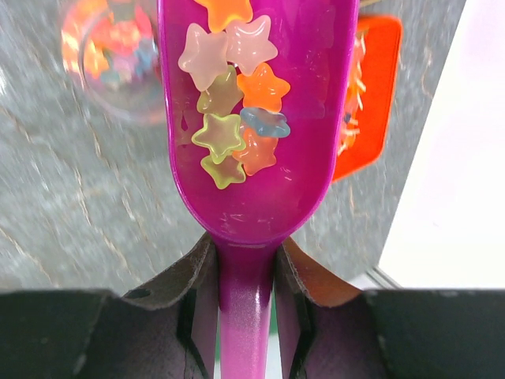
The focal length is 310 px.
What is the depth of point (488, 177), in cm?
50.7
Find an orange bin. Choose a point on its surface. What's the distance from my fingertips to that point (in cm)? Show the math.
Where the fingertips would meet: at (247, 233), depth: about 14.9 cm
Orange bin: at (383, 37), depth: about 35.8 cm
Forward = object depth - fingertip depth = 35.8 - 14.9 = 20.9 cm
Right of the fingertips: about 15.7 cm
Down from the fingertips: about -20.0 cm
Total distance = sqrt(forward^2 + right^2 + down^2) = sqrt(20.9^2 + 15.7^2 + (-20.0)^2) = 32.9 cm
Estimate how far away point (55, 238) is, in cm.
31.6
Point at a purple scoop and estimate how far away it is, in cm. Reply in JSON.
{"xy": [249, 216], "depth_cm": 11.1}
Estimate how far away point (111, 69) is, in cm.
23.7
